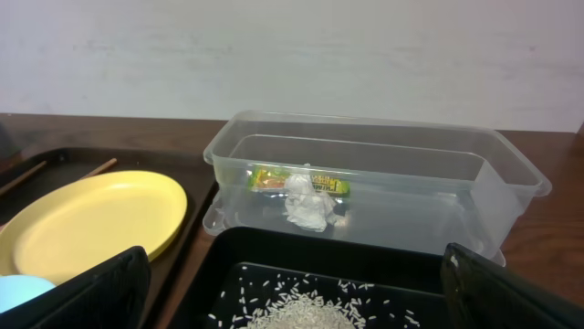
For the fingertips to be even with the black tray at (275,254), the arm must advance 6.0 inches.
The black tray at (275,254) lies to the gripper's left.
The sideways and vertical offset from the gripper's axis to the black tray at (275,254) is 0.6 inches left and 5.0 inches down.
